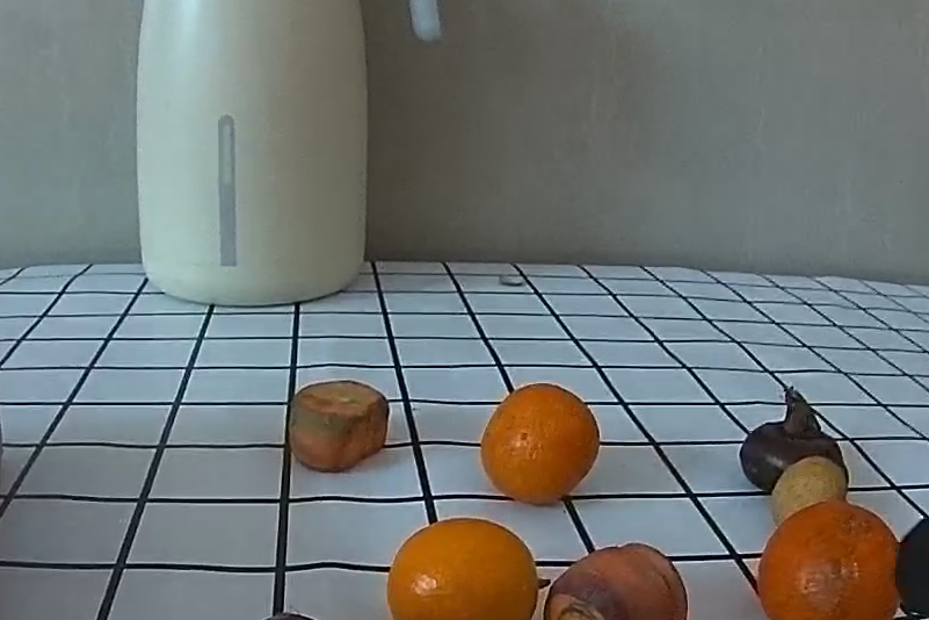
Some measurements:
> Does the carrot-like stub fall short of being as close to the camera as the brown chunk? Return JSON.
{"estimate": "no"}
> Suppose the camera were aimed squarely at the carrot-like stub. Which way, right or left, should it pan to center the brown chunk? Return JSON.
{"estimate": "left"}
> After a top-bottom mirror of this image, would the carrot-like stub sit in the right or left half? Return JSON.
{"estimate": "right"}
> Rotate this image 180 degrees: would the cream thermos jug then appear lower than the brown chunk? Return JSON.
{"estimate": "yes"}
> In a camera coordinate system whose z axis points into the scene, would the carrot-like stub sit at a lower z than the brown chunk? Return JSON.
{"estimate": "yes"}
